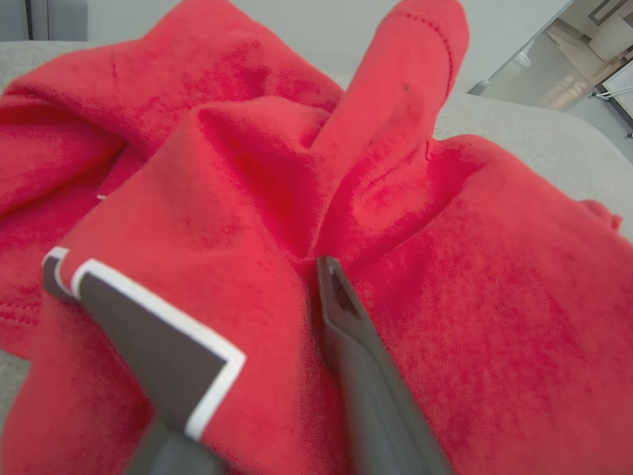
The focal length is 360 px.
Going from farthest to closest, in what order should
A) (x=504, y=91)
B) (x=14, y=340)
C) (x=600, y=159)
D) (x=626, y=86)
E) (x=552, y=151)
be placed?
(x=626, y=86) → (x=504, y=91) → (x=600, y=159) → (x=552, y=151) → (x=14, y=340)

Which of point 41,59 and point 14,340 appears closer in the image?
point 14,340

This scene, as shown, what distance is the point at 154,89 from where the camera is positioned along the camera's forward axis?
0.130 meters

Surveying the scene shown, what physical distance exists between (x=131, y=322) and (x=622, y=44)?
487.5cm

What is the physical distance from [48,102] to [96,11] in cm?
41.2

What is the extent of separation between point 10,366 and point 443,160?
0.185 metres

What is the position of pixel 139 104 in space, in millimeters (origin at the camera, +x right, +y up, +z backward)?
(-67, 50, -127)

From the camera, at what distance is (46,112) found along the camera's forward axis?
4.73 inches

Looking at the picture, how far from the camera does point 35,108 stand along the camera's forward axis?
117 millimetres

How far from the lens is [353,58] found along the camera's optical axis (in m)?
0.684

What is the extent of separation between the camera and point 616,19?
3.511 meters

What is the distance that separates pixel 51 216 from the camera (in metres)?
0.130

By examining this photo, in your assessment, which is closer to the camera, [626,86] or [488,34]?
[488,34]

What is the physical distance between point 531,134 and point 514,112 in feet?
0.142

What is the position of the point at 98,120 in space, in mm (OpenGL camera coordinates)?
(-82, 44, -124)

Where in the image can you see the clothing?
[464,302]

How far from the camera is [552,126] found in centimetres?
56.9

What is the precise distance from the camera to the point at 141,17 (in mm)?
443
